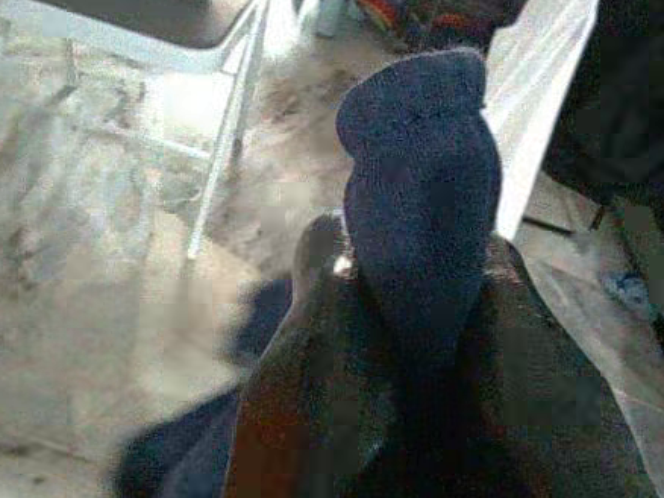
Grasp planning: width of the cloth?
0.6 inches

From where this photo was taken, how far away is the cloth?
2.5 inches

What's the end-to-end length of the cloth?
1.3 inches

